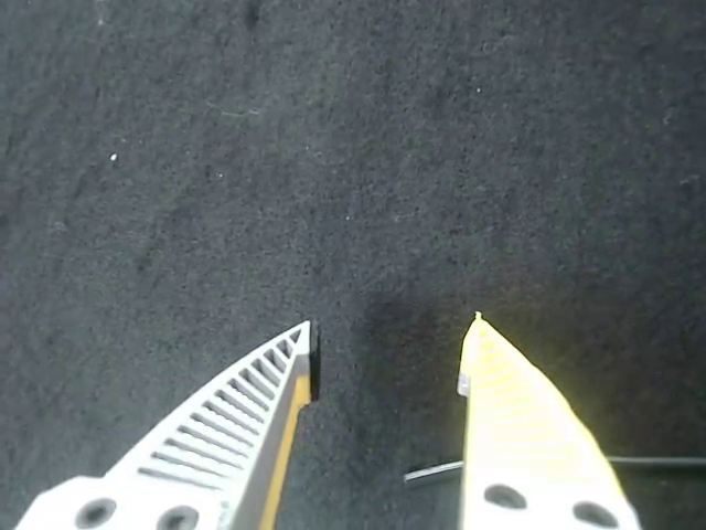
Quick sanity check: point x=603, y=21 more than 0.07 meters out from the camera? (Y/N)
Y.
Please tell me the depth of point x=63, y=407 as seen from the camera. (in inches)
It's about 6.4 inches away.
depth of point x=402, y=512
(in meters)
About 0.136 meters.
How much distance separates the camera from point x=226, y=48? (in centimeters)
The camera is 15.3 centimeters from point x=226, y=48.
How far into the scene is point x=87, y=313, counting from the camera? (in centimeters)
Depth: 16.2 centimeters.
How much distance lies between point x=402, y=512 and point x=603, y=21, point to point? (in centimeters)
It comes to 13.9 centimeters.
